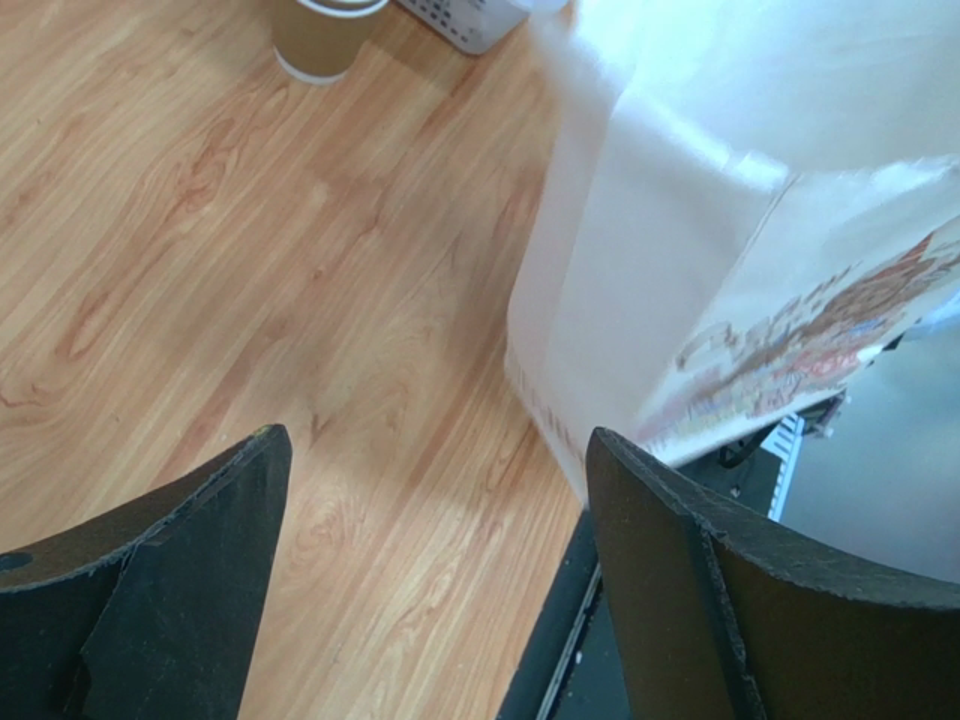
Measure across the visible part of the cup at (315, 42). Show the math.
Real size ≈ 6.9 cm
Edges: (273, 42), (363, 42)
Apparent size = 363 − 273 = 90 px
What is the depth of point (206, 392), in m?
0.42
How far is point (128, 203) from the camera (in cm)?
43.8
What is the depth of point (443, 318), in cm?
49.6
